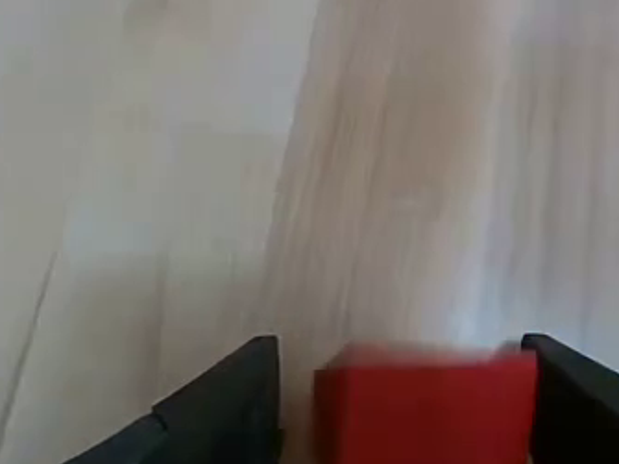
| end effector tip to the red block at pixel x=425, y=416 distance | 0.022 meters. |
